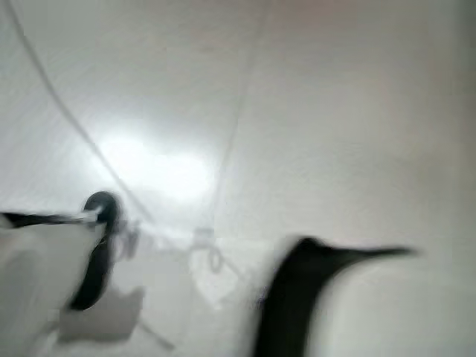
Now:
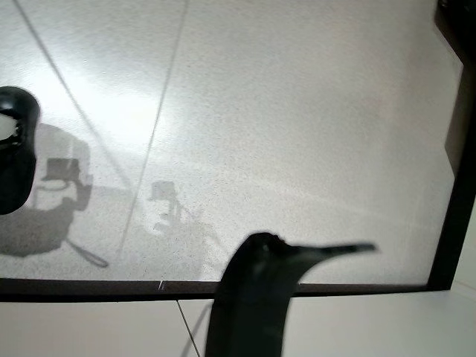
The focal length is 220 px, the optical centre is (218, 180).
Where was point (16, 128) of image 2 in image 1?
moved
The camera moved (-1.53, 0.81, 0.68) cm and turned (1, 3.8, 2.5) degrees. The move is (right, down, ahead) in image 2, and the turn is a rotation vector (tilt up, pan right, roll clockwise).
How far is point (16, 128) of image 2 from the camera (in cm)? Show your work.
Same point in image 1: it moved, so can't triangulate
Depth ≈ 22.3 cm
